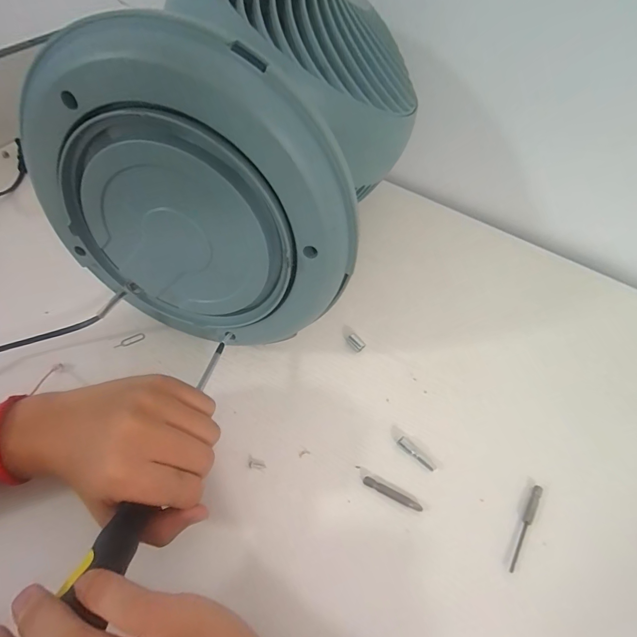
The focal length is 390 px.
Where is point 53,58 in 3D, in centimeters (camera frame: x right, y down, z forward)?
(-14.7, -14.4, 20.7)

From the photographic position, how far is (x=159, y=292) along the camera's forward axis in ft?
1.025

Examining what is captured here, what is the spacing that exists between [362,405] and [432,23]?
1.245 feet

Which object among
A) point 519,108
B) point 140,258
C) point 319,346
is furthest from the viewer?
point 519,108

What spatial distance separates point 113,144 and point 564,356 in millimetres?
447

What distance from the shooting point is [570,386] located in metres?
0.400

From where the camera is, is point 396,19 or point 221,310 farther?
point 396,19

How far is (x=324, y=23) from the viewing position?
298mm

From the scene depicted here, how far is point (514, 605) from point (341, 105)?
38.5 centimetres

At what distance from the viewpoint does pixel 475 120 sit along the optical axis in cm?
46.9

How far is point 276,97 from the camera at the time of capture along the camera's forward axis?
20.2cm

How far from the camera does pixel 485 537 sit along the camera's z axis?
0.308 meters

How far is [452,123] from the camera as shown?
47.5cm

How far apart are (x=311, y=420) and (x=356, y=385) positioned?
5.7 centimetres

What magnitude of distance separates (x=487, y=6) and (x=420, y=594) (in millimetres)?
507

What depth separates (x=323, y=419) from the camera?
345 mm

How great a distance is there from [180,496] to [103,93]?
0.237 meters

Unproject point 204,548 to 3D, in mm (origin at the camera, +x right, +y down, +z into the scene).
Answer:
(-81, 164, 270)

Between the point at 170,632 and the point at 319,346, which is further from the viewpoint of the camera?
the point at 319,346

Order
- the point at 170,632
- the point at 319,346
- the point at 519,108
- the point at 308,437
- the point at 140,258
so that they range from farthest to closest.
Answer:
the point at 519,108 → the point at 319,346 → the point at 308,437 → the point at 140,258 → the point at 170,632

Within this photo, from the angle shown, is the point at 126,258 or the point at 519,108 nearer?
the point at 126,258

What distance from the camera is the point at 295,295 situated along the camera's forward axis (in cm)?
28.5

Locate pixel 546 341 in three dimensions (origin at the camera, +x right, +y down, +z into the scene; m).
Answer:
(0.240, 0.026, 0.425)
